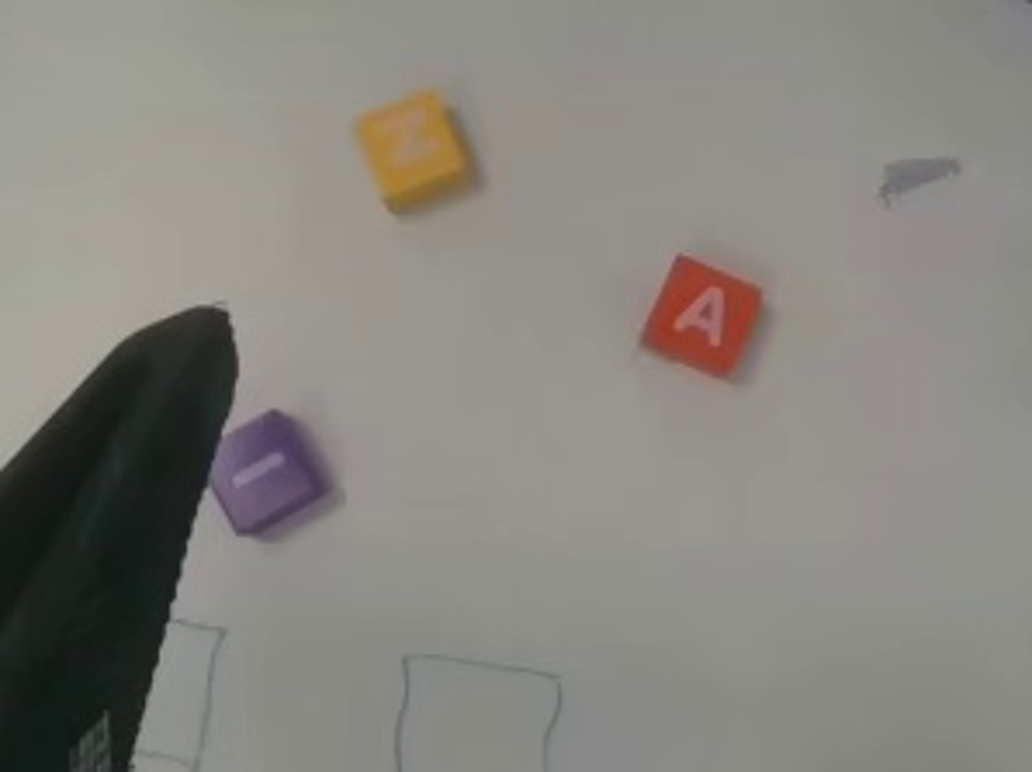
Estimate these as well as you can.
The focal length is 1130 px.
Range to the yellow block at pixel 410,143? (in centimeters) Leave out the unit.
36.5
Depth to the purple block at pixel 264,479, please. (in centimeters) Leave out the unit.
35.0
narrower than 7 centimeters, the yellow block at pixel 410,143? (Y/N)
Y
